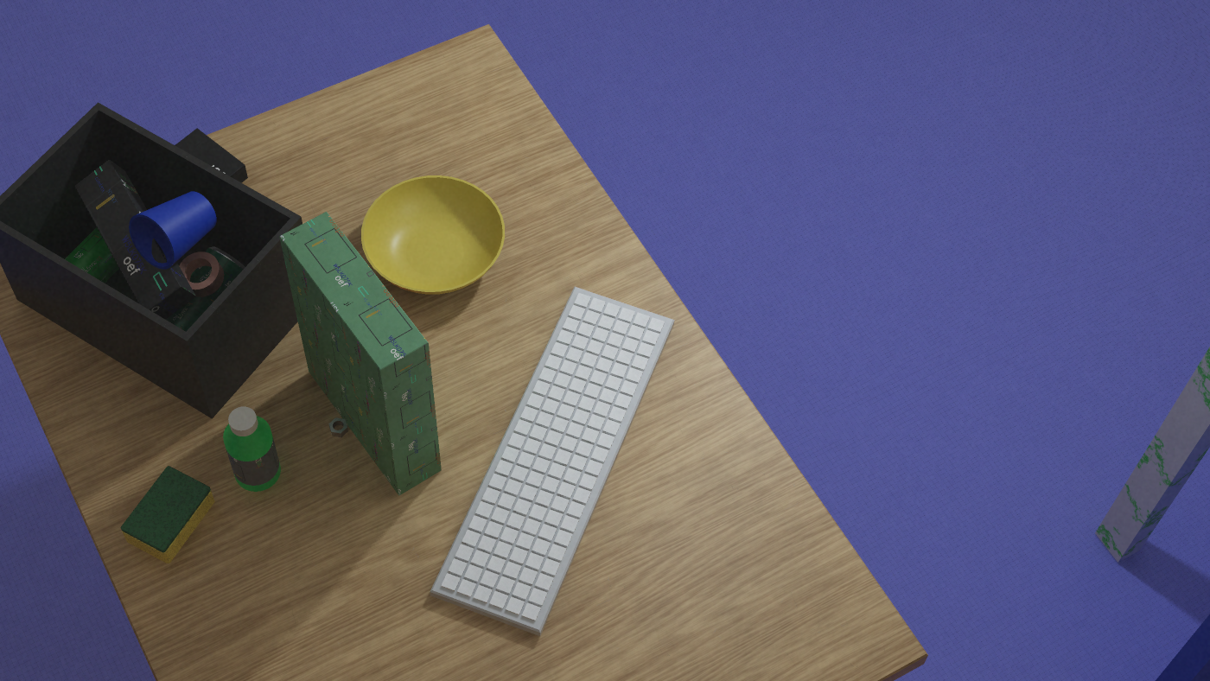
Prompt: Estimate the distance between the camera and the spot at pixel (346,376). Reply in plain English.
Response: The range from the camera to the spot at pixel (346,376) is 1.89m.

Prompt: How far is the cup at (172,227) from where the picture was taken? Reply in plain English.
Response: The z-distance from the camera to the cup at (172,227) is 1.94m.

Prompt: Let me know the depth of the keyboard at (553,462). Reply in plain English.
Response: The distance between the lens and the keyboard at (553,462) is 1.98m.

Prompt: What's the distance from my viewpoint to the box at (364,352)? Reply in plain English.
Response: From the viewpoint of this photo, the box at (364,352) is 1.76m away.

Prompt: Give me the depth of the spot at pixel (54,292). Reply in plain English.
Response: The distance between the camera and the spot at pixel (54,292) comes out to 2.00m.

